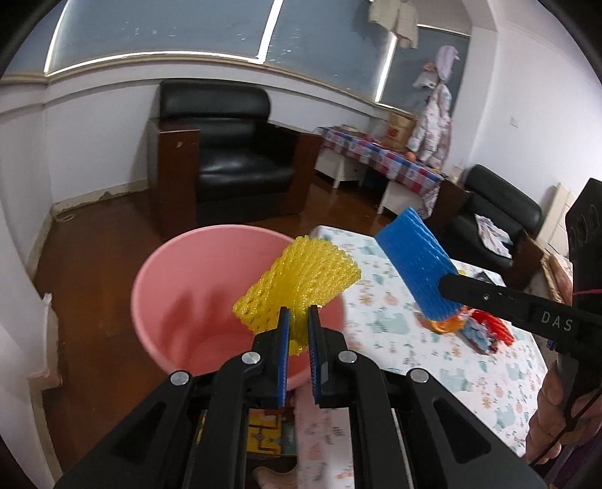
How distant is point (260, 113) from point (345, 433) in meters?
1.732

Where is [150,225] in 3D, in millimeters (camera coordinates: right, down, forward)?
(-833, -166, 1098)

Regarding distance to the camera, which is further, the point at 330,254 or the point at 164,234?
the point at 164,234

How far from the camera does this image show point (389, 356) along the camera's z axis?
24.2cm

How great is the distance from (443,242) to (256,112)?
160.8 cm

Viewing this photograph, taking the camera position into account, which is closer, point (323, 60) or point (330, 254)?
point (330, 254)

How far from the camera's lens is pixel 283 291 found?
0.133m

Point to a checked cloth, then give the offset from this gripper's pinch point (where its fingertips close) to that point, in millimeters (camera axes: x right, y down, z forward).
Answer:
[379,158], offset (648, -827, 1564)

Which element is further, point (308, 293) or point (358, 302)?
point (358, 302)

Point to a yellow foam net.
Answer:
[301, 282]

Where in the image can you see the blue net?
(417, 263)

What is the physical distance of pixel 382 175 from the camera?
2.220m

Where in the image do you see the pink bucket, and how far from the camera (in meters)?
[180, 285], 0.275 meters

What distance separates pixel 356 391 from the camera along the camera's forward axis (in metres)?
0.063

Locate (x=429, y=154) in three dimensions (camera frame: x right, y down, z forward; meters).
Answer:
(1.158, -0.903, 1.705)

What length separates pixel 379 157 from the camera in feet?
5.536

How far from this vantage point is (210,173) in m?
0.962

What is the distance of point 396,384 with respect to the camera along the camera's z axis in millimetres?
69

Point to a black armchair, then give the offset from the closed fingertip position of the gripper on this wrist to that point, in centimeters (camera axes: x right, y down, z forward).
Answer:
[229,158], offset (-38.2, -56.2, 101.0)

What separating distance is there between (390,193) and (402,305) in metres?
1.670

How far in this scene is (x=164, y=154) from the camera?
75.8 cm

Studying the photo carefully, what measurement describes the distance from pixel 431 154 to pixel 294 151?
1365 mm
